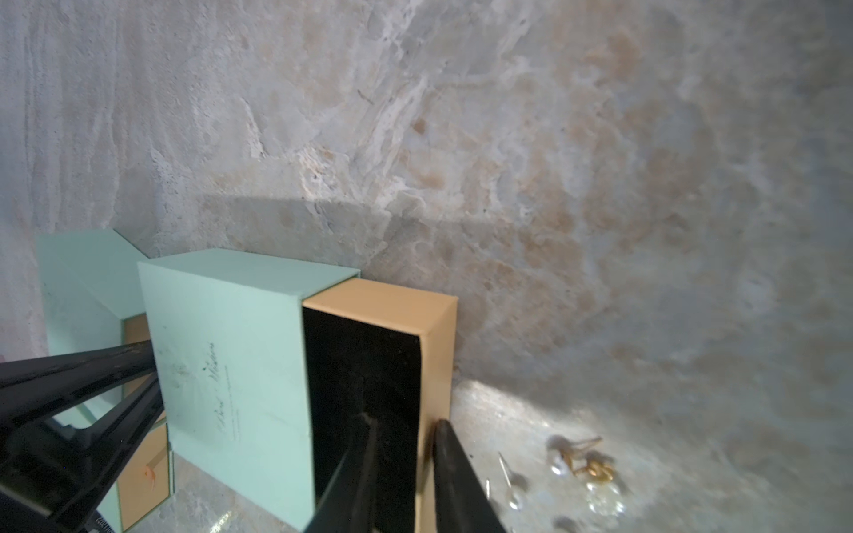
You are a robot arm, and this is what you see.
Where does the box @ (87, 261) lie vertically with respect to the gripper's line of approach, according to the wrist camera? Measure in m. 0.014 m up.
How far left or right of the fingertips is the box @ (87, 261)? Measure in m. 0.186 m left.
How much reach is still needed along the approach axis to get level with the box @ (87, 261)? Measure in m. 0.090 m.
